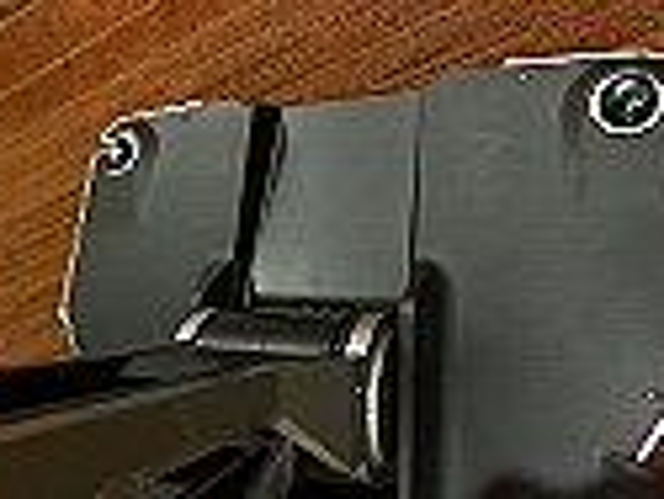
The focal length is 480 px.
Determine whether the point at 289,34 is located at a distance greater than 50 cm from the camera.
Yes
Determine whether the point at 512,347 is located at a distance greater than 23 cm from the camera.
Yes
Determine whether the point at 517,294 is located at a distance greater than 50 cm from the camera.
No
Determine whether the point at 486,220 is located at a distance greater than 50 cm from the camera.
No
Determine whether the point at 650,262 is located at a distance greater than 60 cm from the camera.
No
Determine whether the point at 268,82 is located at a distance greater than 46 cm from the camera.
Yes
